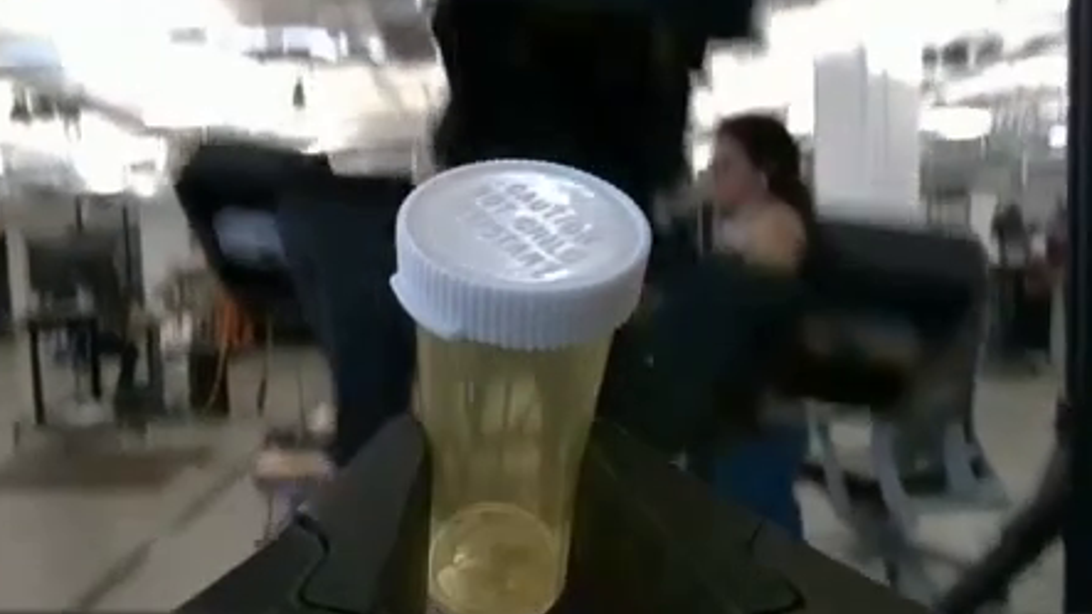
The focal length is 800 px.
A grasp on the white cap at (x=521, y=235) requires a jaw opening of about 2.5 centimetres.
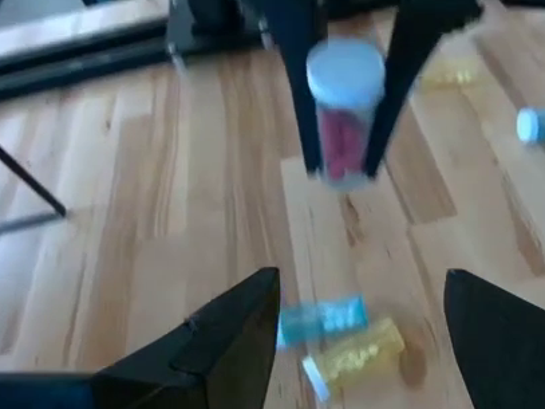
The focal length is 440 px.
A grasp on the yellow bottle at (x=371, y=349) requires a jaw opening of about 2.5 centimetres.
